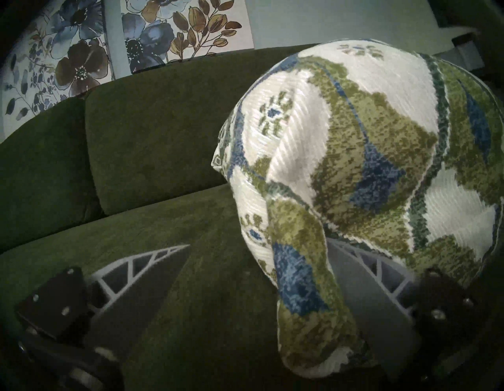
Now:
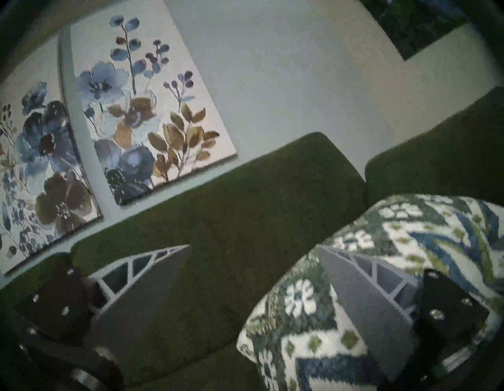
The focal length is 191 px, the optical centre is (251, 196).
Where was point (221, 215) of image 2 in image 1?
[225, 82]
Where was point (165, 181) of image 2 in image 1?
[180, 58]
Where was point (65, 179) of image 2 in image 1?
[89, 45]
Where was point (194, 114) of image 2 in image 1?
[221, 3]
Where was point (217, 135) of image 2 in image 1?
[239, 26]
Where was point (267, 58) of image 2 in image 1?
out of view
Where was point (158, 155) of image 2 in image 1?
[178, 33]
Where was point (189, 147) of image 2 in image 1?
[209, 31]
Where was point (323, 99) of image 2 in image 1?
[354, 27]
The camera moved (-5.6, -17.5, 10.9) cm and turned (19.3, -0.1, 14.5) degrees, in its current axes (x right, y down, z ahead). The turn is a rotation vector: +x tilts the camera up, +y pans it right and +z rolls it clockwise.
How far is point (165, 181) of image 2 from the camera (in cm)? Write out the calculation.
In image 1: (180, 58)
Lens distortion: too large to triangulate
Estimated depth ≈ 86.9 cm
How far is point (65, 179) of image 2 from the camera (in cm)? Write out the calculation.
In image 1: (89, 45)
Lens distortion: too large to triangulate
Estimated depth ≈ 74.3 cm
